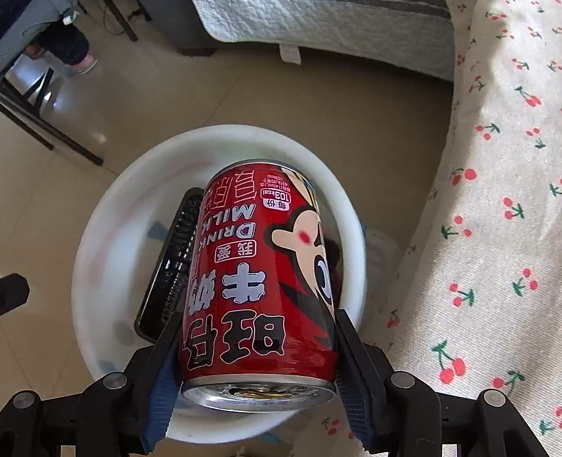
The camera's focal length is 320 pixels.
Operator: How far from the camera would you say the cream cherry-print tablecloth near (519, 198) is?
Robot: roughly 122 mm
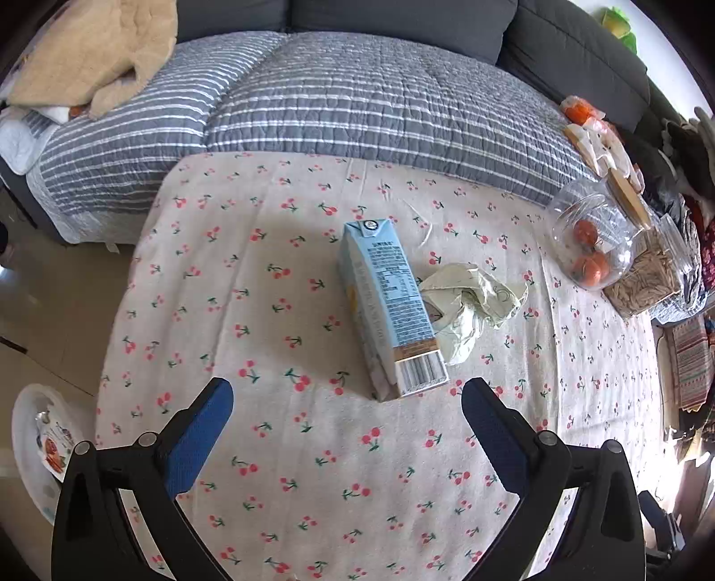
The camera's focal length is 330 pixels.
Operator: How far from the camera would you say the light-blue drink carton near (393, 309) is?
Robot: roughly 162 mm
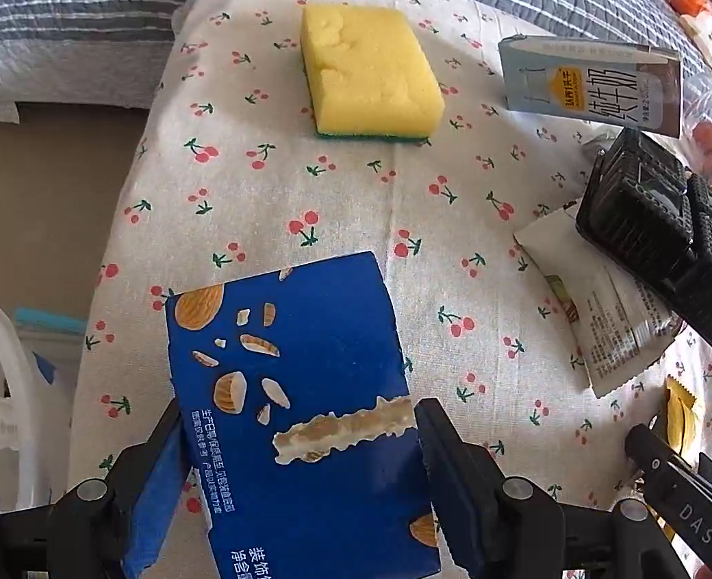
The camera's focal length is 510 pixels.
Operator: How far from the camera would you say the milk carton near (588, 90) is?
Robot: roughly 205 mm
